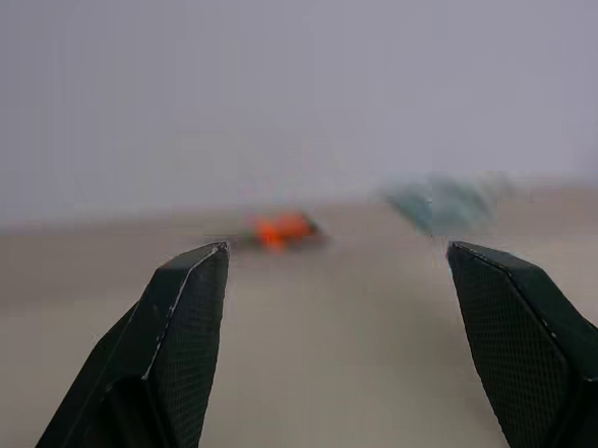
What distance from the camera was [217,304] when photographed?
0.092 metres

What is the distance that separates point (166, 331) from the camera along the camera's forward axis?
0.063 metres

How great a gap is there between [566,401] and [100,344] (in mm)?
72

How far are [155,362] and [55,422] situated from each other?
15mm

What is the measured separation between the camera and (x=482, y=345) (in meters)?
0.084

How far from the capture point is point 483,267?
83mm

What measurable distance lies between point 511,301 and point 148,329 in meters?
0.063

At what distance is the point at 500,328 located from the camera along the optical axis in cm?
7.5

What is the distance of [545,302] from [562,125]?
87.5cm

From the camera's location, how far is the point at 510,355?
72 millimetres

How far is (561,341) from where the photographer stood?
6.1 centimetres

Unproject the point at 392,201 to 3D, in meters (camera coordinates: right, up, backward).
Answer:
(0.164, 0.039, -0.703)

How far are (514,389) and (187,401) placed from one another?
0.058m

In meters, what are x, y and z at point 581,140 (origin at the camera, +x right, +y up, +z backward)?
(0.568, 0.168, -0.789)

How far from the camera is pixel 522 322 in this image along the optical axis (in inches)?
2.70

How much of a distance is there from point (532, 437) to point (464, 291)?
0.034m

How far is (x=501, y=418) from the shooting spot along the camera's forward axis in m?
0.075

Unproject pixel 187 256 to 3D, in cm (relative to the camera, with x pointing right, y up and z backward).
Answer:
(-2.4, -0.7, -8.6)
